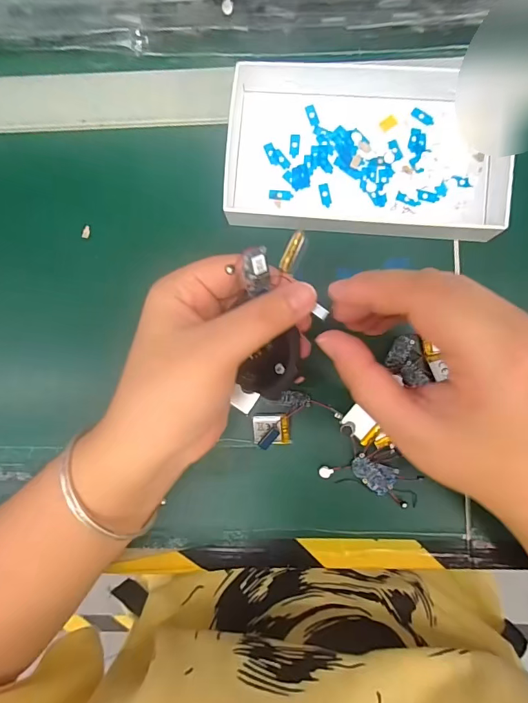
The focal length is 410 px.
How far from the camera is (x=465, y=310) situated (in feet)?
0.49

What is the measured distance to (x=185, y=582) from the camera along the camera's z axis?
13.06 inches

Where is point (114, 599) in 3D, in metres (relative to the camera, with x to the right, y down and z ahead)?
(-0.162, 0.269, 0.446)

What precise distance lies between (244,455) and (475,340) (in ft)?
0.90

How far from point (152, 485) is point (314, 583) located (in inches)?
6.69

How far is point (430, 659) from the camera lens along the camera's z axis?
8.72 inches

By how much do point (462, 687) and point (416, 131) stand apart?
330mm

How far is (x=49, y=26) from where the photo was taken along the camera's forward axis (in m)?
0.29

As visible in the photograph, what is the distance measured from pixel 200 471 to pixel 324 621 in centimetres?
15.3

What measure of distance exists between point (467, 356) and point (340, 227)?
0.17 meters

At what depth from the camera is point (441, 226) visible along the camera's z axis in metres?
0.27

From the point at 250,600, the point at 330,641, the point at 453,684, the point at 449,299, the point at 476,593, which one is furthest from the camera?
the point at 476,593

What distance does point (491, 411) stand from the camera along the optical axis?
0.502 feet

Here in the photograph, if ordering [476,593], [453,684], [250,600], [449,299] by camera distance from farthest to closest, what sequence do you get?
1. [476,593]
2. [250,600]
3. [453,684]
4. [449,299]

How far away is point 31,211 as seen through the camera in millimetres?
562

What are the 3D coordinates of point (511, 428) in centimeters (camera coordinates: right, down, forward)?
(9.5, 3.0, 15.8)

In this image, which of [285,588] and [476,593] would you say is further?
[476,593]

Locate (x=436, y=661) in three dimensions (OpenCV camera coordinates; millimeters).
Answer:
(93, 167, 221)

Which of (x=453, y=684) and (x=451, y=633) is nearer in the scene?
(x=453, y=684)

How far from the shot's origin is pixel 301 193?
283 mm

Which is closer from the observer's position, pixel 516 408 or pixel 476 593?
pixel 516 408

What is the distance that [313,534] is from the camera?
0.890 ft

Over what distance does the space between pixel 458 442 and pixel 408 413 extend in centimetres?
2.2
